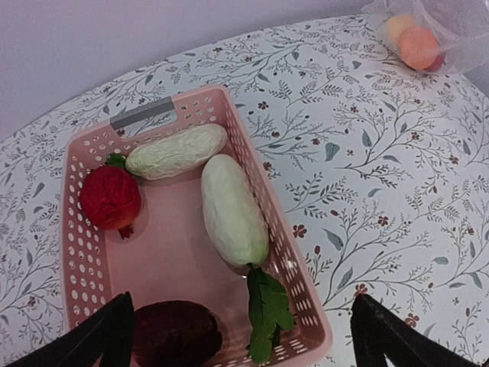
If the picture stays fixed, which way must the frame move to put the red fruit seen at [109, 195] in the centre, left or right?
left
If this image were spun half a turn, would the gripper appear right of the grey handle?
no
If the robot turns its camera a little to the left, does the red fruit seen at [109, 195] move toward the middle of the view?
yes
